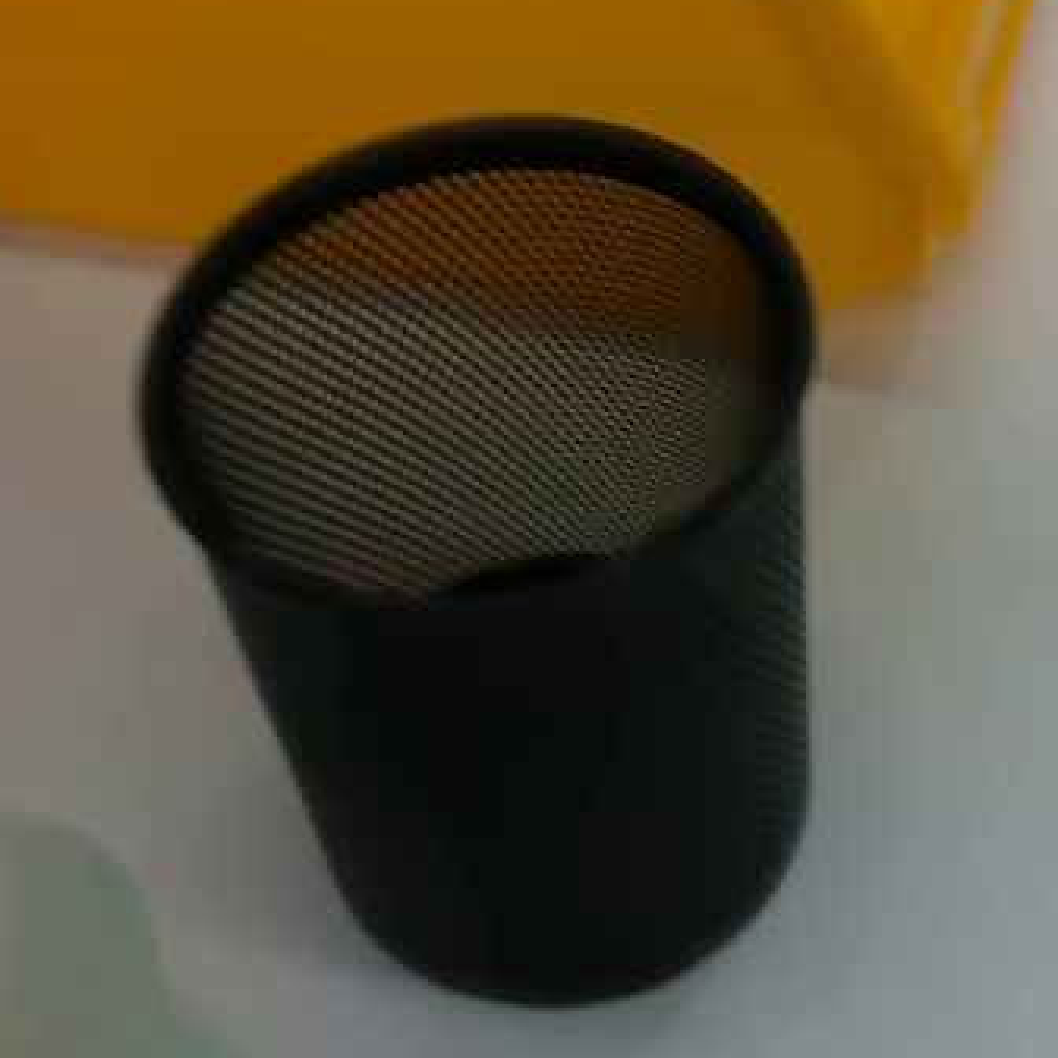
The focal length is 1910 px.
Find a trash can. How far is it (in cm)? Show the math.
Position in the image: (477, 382)
Opposite edges: (469, 989), (482, 123)
Span in the image = sqrt((482 - 469)^2 + (989 - 123)^2) = 866 px
True span ≈ 12.5 cm
Depth = focal length * true span / span in the image = 1910 * 12.5 / 866 = 27.6 cm
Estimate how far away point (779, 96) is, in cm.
31.2
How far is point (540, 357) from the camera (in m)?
0.287
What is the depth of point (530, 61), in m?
0.325
